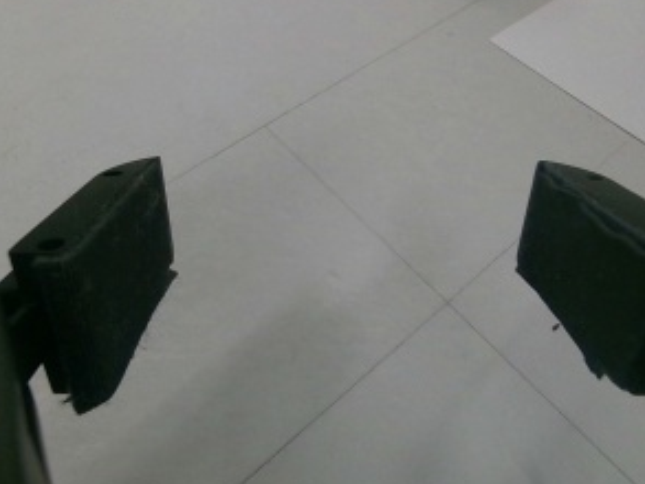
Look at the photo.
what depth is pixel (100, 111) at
The depth is 18.0 centimeters.
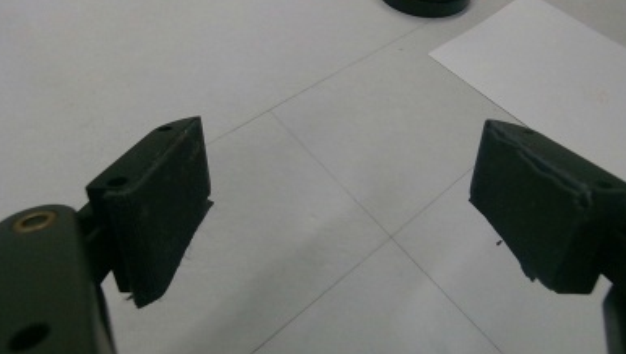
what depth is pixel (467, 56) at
The depth is 21.6 centimeters.
